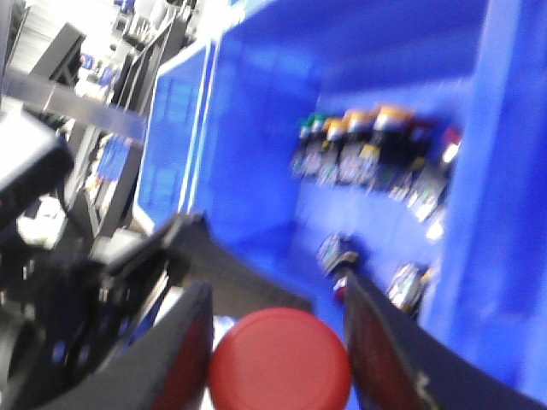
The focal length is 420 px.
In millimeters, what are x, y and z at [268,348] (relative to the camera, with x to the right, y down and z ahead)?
(-2, 36, 98)

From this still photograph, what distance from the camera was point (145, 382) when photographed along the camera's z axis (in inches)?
2.75

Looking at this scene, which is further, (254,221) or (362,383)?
(254,221)

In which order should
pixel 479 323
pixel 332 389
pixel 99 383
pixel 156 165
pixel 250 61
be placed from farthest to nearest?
1. pixel 156 165
2. pixel 250 61
3. pixel 479 323
4. pixel 332 389
5. pixel 99 383

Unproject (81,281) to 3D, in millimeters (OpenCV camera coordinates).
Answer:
(-90, 39, 195)

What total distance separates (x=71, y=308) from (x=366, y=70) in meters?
0.42

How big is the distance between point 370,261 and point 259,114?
25.1cm

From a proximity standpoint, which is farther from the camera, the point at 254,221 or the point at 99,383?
the point at 254,221

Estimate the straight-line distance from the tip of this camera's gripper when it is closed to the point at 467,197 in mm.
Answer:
104

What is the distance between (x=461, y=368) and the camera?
7.2 centimetres

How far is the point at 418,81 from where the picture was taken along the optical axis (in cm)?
41.8

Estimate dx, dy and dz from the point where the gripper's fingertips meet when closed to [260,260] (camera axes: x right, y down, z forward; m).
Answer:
(-0.024, 0.059, 0.474)

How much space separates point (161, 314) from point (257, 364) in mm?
152

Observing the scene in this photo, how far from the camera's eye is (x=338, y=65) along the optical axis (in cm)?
55.0

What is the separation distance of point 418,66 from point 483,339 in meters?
0.31

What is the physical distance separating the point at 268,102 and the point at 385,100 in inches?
6.77

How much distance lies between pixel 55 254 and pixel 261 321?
126mm

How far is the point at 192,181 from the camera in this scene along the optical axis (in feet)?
1.79

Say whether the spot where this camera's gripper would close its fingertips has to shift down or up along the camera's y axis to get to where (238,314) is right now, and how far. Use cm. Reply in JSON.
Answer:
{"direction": "down", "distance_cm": 2.6}

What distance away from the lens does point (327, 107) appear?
0.57 m

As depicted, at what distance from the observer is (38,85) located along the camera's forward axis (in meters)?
0.94

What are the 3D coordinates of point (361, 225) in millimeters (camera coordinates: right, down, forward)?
(93, 32, 462)

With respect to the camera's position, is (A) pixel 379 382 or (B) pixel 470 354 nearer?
(A) pixel 379 382

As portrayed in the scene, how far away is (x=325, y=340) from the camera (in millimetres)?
100

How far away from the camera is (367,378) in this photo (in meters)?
0.10

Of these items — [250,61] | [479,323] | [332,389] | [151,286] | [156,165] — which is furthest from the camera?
[156,165]

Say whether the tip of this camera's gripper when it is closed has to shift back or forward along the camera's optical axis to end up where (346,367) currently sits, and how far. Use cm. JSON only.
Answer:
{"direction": "back", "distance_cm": 2.0}
